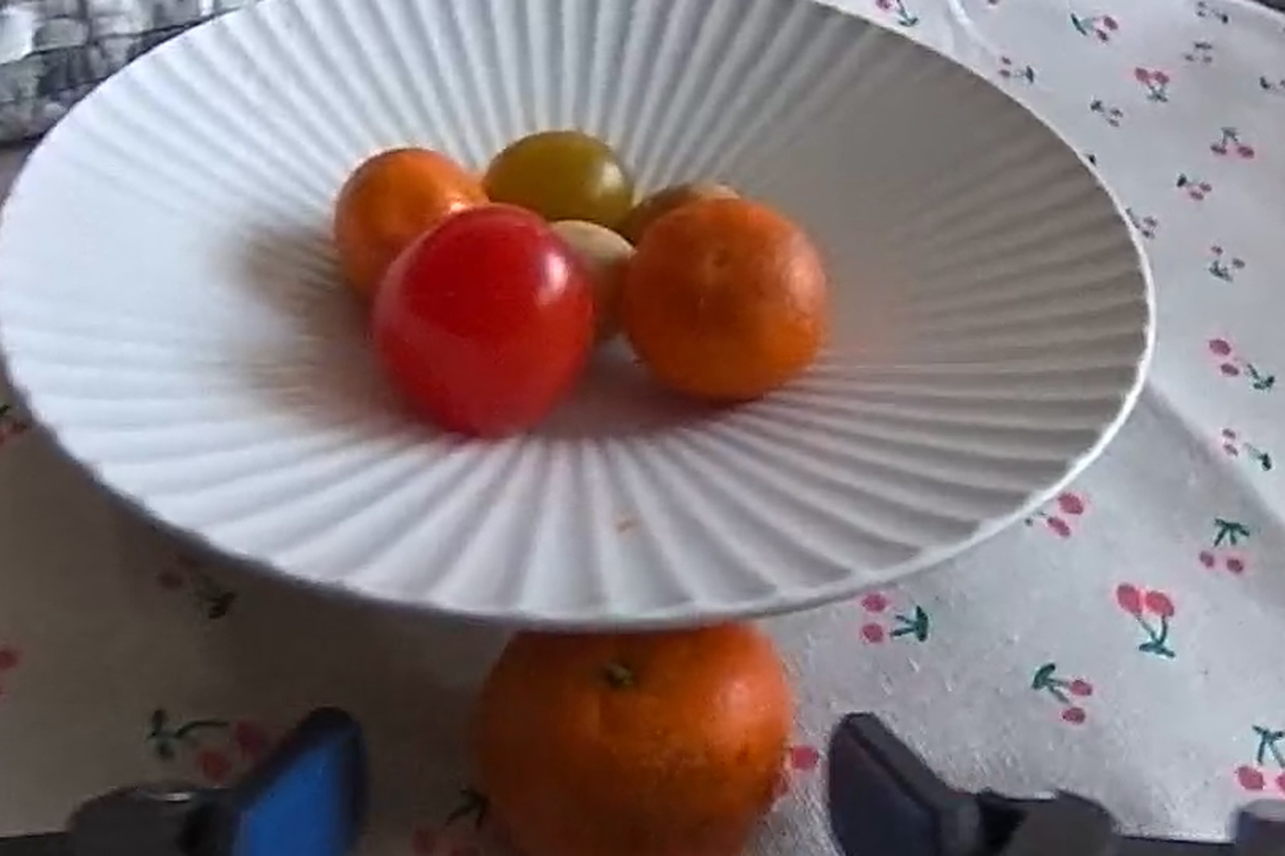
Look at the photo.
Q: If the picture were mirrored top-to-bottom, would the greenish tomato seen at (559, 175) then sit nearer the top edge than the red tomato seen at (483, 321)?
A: No.
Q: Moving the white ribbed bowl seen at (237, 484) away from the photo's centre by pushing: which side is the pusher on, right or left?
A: Right.
